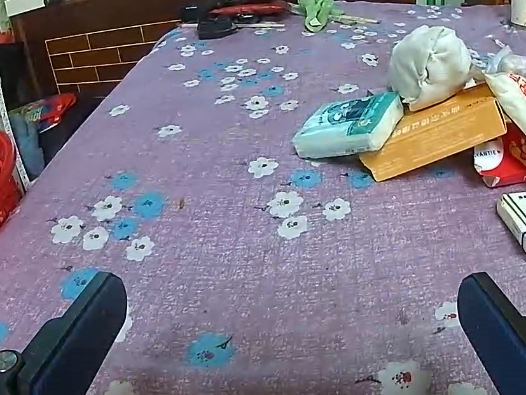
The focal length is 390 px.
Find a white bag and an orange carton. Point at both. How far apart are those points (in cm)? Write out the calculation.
White bag: pixel (430, 64), depth ≈ 24.3 cm
Orange carton: pixel (427, 136), depth ≈ 24.9 cm
Offset in the image plane ≈ 4.8 cm
Depth offset = 24.9 - 24.3 = 0.6 cm
Straight-line distance = √(offset in the image plane² + depth offset²) = √(4.8² + 0.6²) = 4.8 cm
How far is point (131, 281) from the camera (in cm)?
20.4
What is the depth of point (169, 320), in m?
0.182
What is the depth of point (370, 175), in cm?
27.9
